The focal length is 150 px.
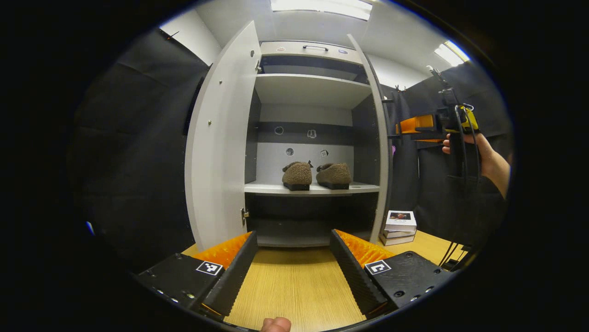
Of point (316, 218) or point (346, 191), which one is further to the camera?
point (316, 218)

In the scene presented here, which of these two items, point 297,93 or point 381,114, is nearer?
point 381,114

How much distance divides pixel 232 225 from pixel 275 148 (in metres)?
0.500

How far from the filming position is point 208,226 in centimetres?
22.3

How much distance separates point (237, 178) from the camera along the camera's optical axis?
0.409 metres

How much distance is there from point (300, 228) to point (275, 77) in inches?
28.65

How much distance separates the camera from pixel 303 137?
750mm

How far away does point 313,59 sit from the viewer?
0.483m

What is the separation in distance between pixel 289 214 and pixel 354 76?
0.895m

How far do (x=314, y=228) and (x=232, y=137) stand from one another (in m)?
0.552

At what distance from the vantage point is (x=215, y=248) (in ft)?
0.311

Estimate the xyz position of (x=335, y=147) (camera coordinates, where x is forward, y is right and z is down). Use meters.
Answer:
(0.765, 0.223, -0.128)

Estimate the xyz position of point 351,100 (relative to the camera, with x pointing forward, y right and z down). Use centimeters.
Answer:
(60.0, 27.4, -36.9)

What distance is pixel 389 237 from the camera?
0.509m

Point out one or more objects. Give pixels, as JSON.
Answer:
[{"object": "shoe cabinet", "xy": [317, 50]}]

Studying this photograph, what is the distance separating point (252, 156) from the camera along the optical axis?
0.644 meters

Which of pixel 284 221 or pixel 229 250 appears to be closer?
pixel 229 250

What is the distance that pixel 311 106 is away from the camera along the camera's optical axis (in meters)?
0.720
